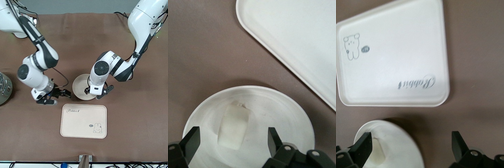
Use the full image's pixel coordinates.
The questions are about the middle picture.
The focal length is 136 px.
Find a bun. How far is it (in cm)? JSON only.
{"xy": [234, 127], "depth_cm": 17.0}
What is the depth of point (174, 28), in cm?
18.4
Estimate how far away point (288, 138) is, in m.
0.211
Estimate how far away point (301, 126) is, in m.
0.200
